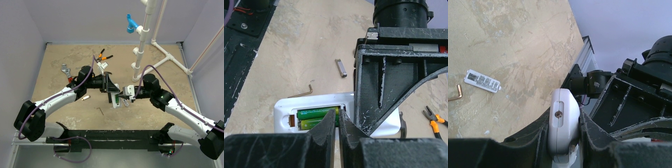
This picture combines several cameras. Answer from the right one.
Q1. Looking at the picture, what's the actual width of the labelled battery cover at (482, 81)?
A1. 2.4 cm

